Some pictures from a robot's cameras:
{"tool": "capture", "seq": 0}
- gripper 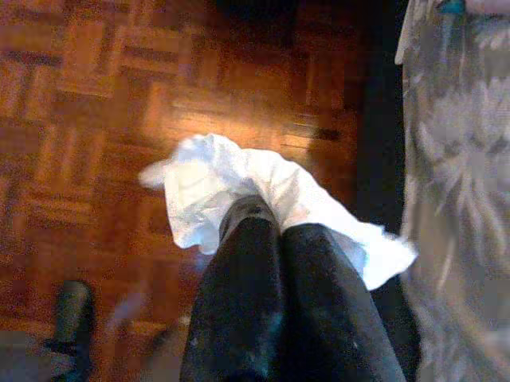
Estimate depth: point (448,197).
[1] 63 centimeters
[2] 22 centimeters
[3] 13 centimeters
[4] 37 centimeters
[4]
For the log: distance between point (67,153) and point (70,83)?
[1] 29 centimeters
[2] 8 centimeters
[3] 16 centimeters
[3]
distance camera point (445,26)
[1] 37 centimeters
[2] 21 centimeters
[1]
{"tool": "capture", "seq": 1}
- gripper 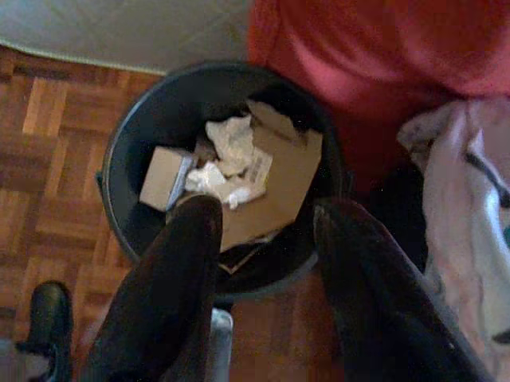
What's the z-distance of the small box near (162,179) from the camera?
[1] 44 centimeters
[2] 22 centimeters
[1]
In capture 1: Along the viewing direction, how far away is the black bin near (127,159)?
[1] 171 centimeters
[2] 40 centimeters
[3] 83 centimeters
[2]
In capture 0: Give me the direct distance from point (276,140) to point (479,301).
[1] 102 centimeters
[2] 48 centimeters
[2]
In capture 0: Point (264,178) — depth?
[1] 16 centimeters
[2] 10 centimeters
[2]
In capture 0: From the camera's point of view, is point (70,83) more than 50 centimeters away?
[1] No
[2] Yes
[2]
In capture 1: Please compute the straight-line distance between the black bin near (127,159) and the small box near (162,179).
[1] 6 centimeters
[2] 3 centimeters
[1]
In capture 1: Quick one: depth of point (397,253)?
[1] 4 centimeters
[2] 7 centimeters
[2]
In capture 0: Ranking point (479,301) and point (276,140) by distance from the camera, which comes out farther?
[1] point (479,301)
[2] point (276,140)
[2]
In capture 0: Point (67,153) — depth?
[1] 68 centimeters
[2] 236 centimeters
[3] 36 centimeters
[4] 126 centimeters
[1]
